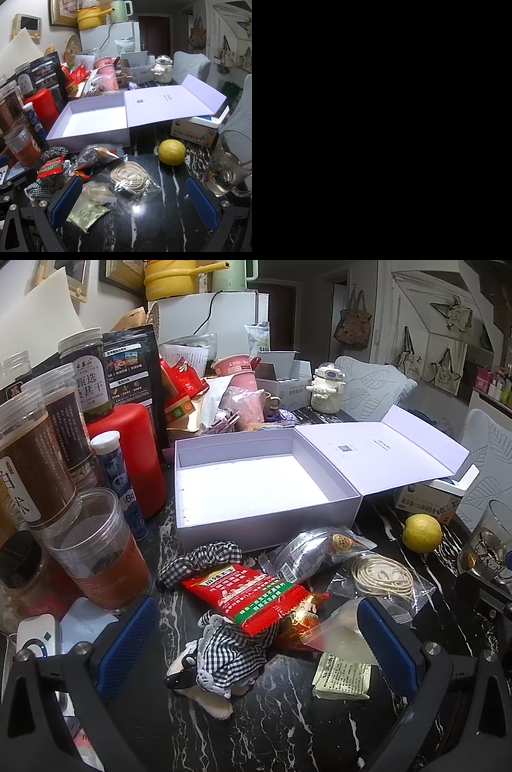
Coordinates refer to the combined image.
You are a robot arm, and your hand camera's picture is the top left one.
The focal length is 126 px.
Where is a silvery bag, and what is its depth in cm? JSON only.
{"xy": [96, 155], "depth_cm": 24.9}
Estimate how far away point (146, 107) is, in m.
0.325
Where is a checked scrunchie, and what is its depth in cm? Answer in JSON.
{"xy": [54, 152], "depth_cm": 26.7}
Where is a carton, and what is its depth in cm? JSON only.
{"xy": [194, 130], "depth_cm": 28.7}
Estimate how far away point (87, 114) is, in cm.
44.2
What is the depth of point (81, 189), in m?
0.104
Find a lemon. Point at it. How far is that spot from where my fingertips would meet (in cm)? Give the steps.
Where the fingertips would meet: pixel (135, 174), depth ≈ 12.9 cm
Lemon: pixel (172, 152), depth ≈ 23.4 cm
Forward = object depth − fingertip depth = 23.4 − 12.9 = 10.5 cm
Right of the fingertips ≈ 7.1 cm
Down from the fingertips ≈ -1.2 cm
Distance = √(forward² + right² + down²) = √(10.5² + 7.1² + (-1.2)²) = 12.7 cm
